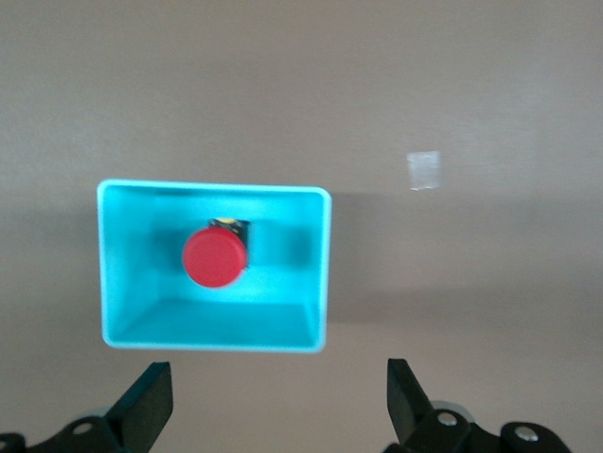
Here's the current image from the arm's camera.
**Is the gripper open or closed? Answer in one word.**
Open

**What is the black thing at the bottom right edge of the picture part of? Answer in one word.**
Gripper

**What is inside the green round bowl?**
There is no green round bowl; the container is a blue rectangular one, and it holds an object with a round red top.

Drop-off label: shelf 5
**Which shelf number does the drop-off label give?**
The drop-off label gives shelf 5.

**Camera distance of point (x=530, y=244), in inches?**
12.2

